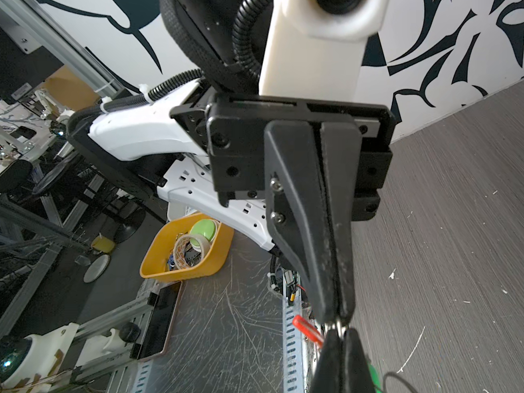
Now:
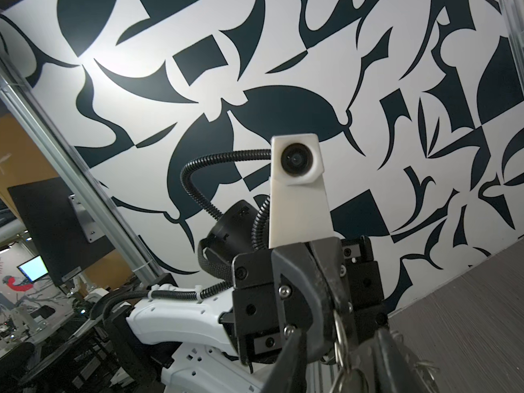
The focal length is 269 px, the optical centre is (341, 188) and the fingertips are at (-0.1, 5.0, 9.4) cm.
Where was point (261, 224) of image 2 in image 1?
[248, 23]
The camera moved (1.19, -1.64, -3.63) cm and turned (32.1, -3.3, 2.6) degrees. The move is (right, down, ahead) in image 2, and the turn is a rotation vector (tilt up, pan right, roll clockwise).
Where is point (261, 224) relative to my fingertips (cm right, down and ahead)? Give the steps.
In image 1: (248, 23)
Lens distortion: small, but non-square pixels can throw off triangulation
Estimated depth ≈ 23.5 cm
Right of the camera ≈ -6.9 cm
Down from the camera ≈ 2.9 cm
From the fingertips = (right, down, depth) − fingertips = (-6.9, 2.9, 23.5) − (-0.1, 5.0, 9.4) = (-6.8, -2.1, 14.1) cm
Between the fingers? no
